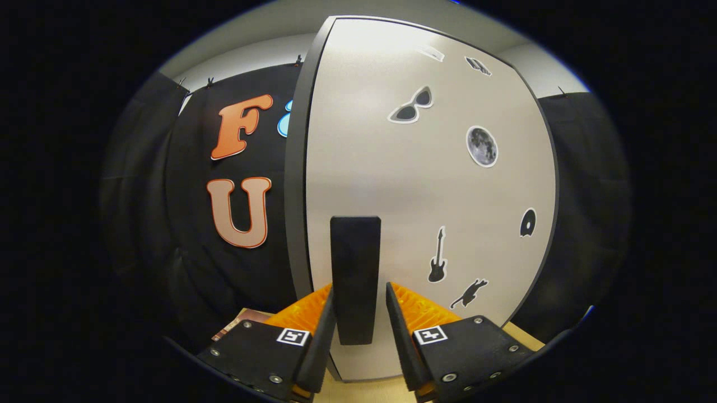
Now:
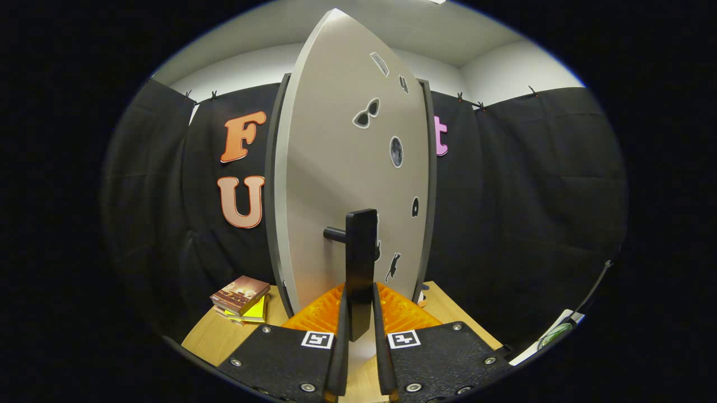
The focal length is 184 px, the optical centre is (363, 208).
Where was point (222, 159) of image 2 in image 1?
[212, 155]
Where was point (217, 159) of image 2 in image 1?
[206, 156]
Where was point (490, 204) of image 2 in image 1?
hidden
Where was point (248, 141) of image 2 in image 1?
[248, 131]
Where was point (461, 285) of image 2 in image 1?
hidden
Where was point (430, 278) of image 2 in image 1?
hidden
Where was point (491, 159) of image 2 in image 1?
hidden
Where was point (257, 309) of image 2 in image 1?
hidden
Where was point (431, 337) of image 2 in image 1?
on the gripper
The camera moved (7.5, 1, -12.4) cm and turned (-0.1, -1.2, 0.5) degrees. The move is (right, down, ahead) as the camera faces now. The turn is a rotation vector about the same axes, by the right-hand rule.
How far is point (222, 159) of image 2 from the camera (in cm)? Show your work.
Same point in image 1: (212, 155)
Lens distortion: too large to triangulate
Depth by eye ≈ 71.5 cm
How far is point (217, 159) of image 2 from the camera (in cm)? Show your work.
Same point in image 1: (206, 156)
Lens distortion: too large to triangulate
Depth by eye ≈ 71.6 cm
